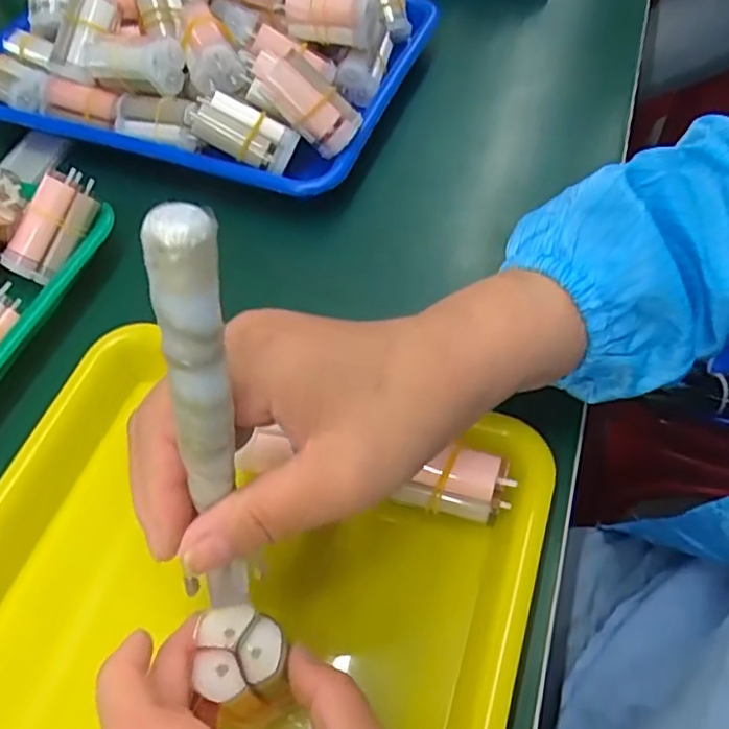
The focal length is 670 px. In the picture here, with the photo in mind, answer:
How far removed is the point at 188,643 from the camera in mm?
240

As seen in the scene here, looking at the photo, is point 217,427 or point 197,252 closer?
point 197,252

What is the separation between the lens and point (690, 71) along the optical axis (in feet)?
3.220

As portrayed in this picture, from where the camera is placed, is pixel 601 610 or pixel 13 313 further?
pixel 601 610

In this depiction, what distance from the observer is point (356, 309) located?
525 millimetres

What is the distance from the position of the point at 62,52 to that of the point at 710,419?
63.1 cm

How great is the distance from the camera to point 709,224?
29.8 centimetres

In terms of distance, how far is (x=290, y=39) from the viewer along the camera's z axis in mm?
485

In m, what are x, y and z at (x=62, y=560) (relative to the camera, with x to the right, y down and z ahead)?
(-0.160, 0.104, 0.353)

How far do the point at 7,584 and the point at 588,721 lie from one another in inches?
12.85

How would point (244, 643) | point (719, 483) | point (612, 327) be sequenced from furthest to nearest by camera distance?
point (719, 483) → point (612, 327) → point (244, 643)

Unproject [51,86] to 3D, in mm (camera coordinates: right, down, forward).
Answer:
(-231, -205, 491)

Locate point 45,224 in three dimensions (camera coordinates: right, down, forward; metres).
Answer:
(-0.189, -0.083, 0.394)

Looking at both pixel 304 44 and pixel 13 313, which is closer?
pixel 13 313

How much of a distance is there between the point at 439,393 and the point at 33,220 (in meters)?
0.289

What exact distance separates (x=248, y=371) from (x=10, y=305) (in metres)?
0.255

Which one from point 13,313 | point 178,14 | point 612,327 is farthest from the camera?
point 178,14

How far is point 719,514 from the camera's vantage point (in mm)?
316

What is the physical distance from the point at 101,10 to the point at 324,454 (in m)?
0.437

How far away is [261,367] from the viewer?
204 millimetres

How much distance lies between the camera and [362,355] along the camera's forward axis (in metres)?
0.221

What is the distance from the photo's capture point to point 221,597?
0.800ft

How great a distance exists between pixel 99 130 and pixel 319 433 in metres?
0.362
